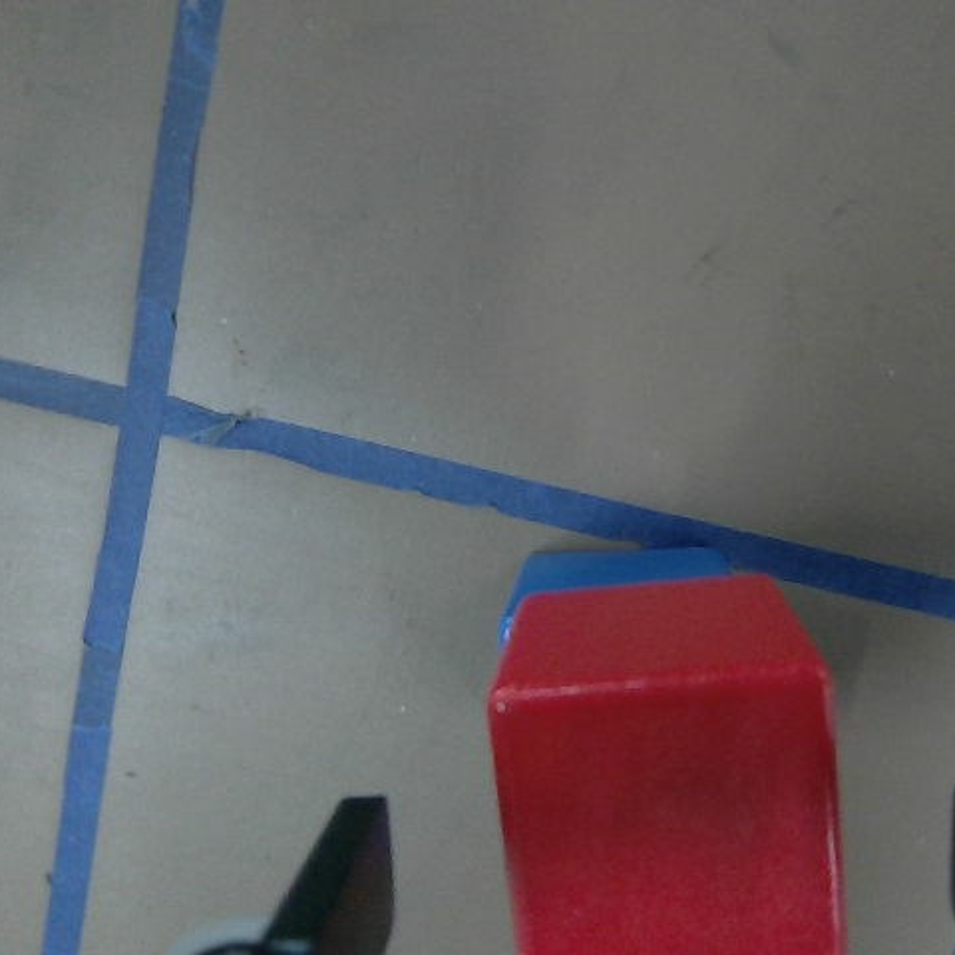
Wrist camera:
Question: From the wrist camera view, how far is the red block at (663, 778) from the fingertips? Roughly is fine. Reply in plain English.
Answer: The gap from the gripper tips to the red block at (663, 778) is around 3 centimetres.

